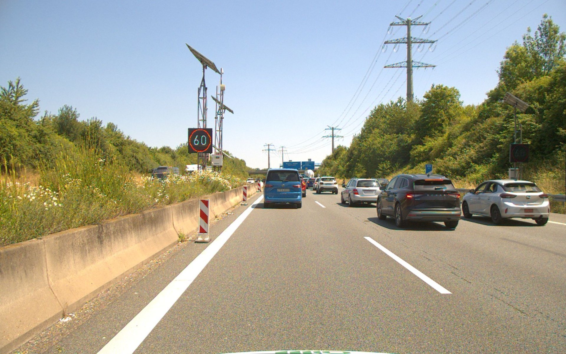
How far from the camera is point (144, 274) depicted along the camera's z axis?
24.2 feet

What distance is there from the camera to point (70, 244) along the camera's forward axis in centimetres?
565

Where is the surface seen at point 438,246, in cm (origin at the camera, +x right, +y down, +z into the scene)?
(333, 152, 1052)

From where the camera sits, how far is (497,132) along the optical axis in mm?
40187

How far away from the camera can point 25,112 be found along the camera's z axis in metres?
55.0

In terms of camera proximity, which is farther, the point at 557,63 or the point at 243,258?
the point at 557,63

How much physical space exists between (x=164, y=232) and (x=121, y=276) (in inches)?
122

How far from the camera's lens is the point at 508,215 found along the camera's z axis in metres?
15.3

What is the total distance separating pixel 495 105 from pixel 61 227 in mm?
49323

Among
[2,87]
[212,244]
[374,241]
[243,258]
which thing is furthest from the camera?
[2,87]

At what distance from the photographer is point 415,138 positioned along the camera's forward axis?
237 feet

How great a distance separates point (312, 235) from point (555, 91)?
28.6 m

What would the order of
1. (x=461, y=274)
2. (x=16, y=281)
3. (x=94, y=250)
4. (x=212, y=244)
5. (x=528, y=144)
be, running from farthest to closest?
(x=528, y=144), (x=212, y=244), (x=461, y=274), (x=94, y=250), (x=16, y=281)

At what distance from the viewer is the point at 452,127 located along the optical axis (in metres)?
54.4

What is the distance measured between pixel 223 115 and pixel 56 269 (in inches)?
888

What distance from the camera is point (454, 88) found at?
7022 centimetres

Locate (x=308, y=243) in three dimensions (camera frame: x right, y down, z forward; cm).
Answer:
(47, 151, 1086)

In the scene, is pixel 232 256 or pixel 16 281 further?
pixel 232 256

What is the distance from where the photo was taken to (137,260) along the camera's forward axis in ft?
25.6

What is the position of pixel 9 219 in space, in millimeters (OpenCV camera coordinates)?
(-3037, 473, 5191)

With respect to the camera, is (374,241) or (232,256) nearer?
(232,256)

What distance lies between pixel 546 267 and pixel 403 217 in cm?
639

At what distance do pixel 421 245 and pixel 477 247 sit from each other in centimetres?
118
